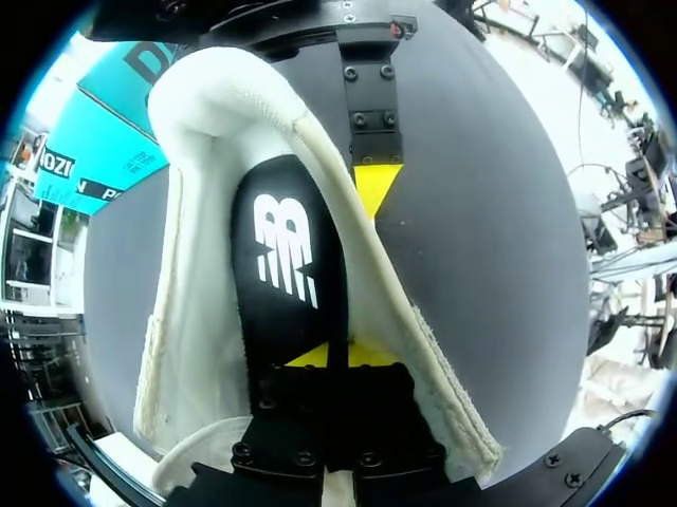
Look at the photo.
Query: Straight-line distance, the point at (511, 247) to the point at (312, 271) (cm)? Digits only.
Result: 14.2
Query: how far away is the point at (405, 237) from the camera in this shot
In cm, please. Digits only.
Result: 13.8
Query: The point at (312, 271) — depth (cm)? Digits only.
Result: 12.4
Query: Could you estimate how far the point at (445, 92) is from the camera (cm)? Digits only.
Result: 15.1
Query: Please tell me the depth of the point at (476, 201) as seen from the camera. In cm, please. Digits only.
Result: 13.6
Query: Nearer to camera: the point at (509, 353), or the point at (451, 81)?
Result: point at (509, 353)
Query: Distance of the point at (476, 201) relative to the point at (445, 92) (cm)? Digits only.
Result: 11.8
